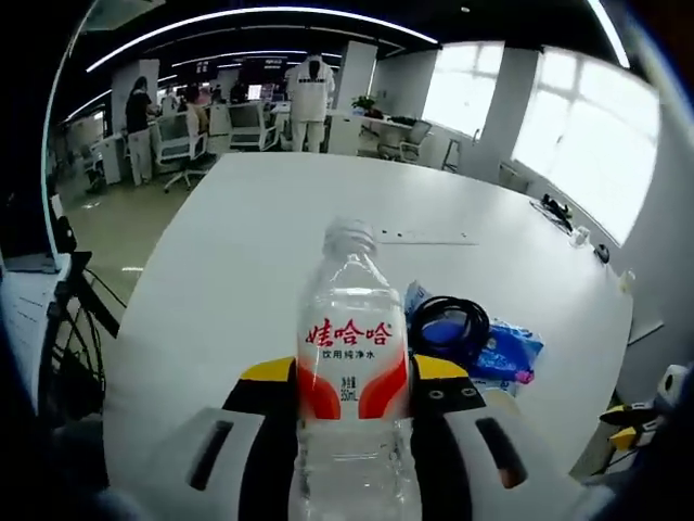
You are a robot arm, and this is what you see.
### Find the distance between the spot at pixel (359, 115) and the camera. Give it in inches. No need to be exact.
114 inches

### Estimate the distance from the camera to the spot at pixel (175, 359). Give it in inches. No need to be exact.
8 inches

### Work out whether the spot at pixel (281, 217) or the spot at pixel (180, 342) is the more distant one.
the spot at pixel (281, 217)

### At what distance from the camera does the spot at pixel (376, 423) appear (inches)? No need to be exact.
3 inches

